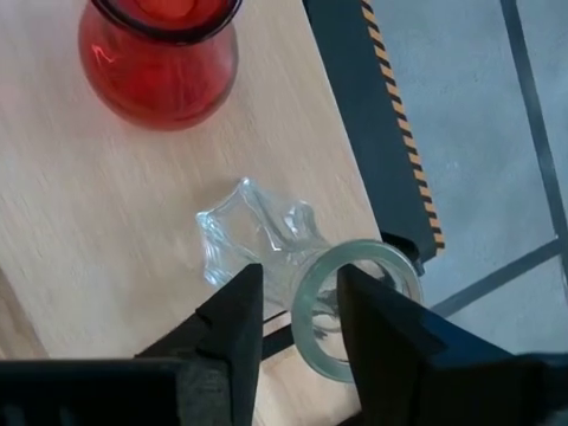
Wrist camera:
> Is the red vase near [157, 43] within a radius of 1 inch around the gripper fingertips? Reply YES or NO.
NO
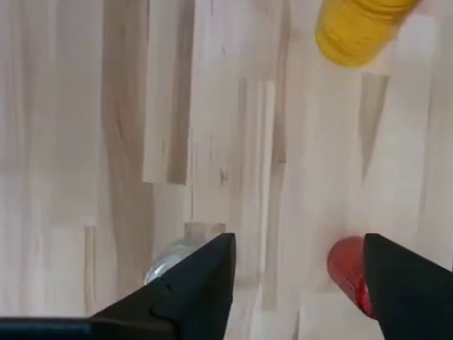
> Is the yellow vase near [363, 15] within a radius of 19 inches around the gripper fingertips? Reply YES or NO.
YES
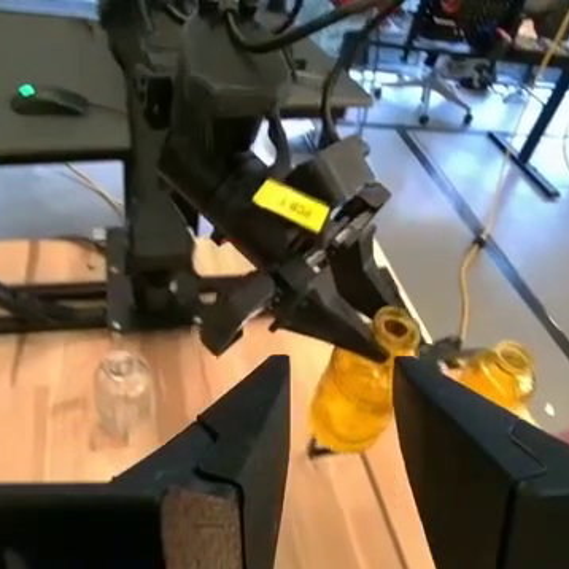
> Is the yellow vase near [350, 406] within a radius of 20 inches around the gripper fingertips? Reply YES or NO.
YES
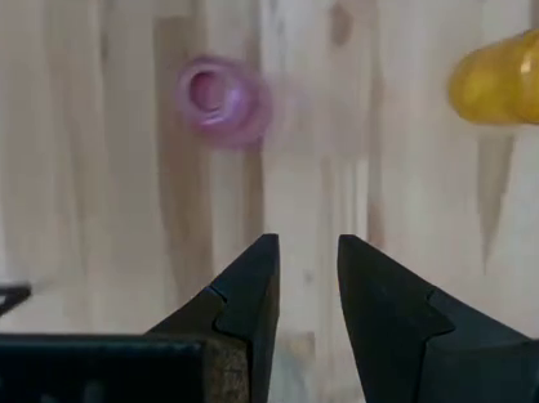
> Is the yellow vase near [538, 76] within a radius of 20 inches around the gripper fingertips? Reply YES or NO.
YES
